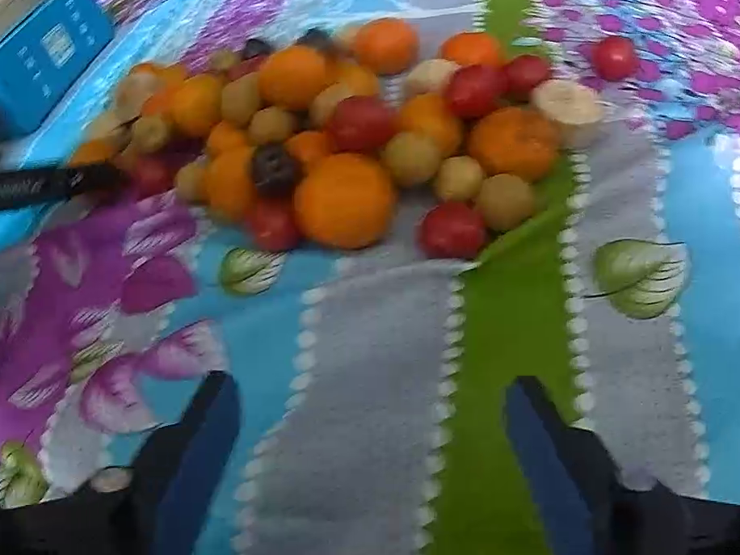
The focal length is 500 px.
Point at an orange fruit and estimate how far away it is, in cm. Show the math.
Position in the image: (345, 203)
Opposite edges: (295, 188), (393, 212)
Size in the image = sqrt((393 - 295)**2 + (212 - 188)**2) = 101 px
Actual size ~ 4.3 cm
Depth = focal length * actual size / size in the image = 500 * 4.3 / 101 = 21.3 cm
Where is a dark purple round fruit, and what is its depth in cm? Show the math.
Position in the image: (274, 170)
Opposite edges: (276, 142), (276, 197)
Size in the image = 197 - 142 = 55 px
Actual size ~ 2.5 cm
Depth = focal length * actual size / size in the image = 500 * 2.5 / 55 = 22.7 cm
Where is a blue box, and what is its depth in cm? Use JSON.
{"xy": [13, 72], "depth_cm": 32.7}
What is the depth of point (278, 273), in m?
0.22
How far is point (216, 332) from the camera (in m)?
0.19
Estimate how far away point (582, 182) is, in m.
0.22
